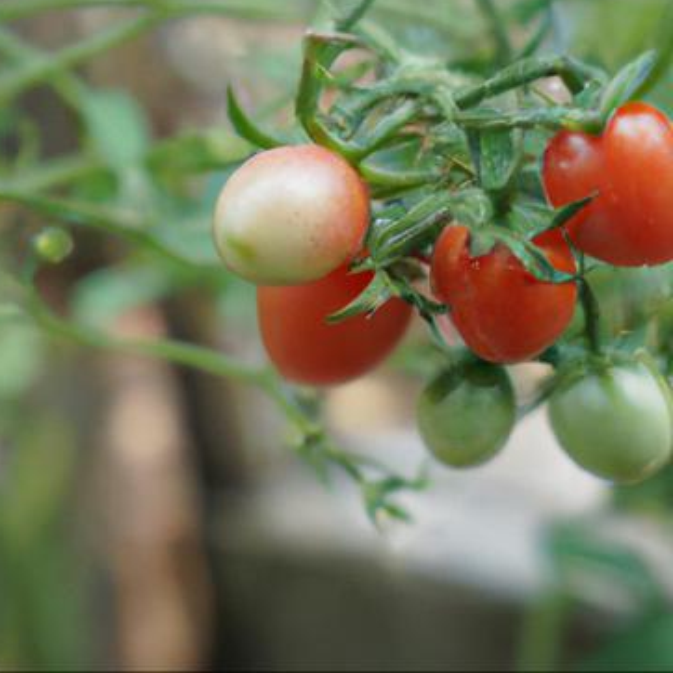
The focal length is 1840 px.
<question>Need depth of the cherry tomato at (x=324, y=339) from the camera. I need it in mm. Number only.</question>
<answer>293</answer>
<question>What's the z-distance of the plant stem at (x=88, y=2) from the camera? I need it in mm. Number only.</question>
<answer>433</answer>
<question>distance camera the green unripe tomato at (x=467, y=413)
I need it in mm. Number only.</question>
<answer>289</answer>
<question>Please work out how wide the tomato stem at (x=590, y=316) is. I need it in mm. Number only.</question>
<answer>2</answer>
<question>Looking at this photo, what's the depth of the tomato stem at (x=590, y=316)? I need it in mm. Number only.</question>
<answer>288</answer>
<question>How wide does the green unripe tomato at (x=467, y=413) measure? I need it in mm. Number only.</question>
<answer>15</answer>
